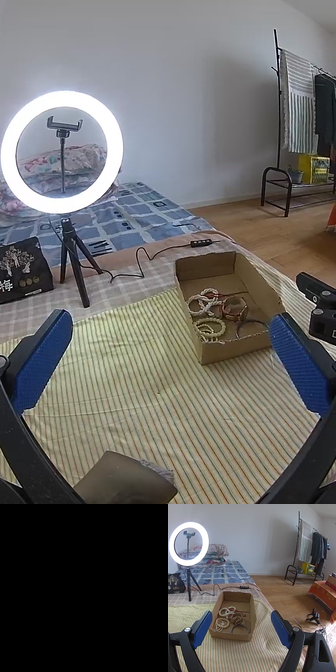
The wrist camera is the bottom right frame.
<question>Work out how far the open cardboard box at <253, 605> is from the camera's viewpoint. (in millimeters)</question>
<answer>422 mm</answer>
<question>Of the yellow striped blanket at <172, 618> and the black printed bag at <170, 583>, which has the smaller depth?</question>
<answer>the yellow striped blanket</answer>
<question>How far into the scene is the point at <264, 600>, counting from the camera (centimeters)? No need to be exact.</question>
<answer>57 cm</answer>
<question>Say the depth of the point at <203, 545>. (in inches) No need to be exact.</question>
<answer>14 in</answer>
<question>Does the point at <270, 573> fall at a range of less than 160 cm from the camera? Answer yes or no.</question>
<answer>no</answer>
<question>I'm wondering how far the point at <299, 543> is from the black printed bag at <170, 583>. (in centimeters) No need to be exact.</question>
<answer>212 cm</answer>
